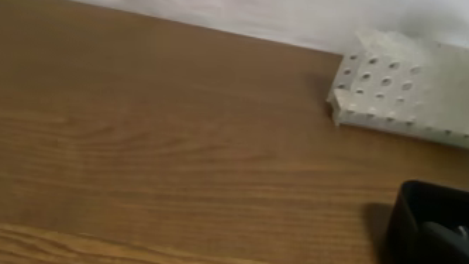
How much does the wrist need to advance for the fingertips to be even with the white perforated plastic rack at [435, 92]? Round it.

35 cm

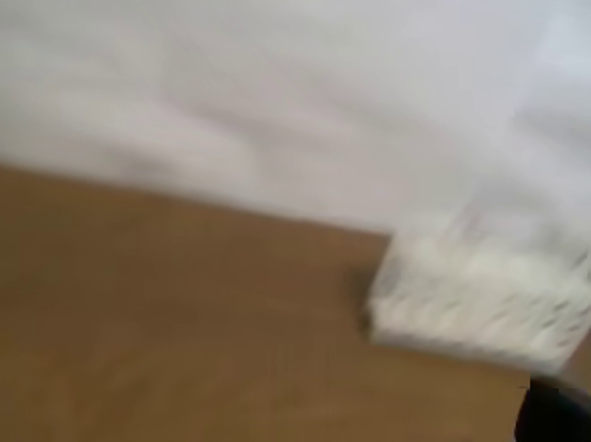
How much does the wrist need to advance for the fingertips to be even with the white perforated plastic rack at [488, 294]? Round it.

34 cm

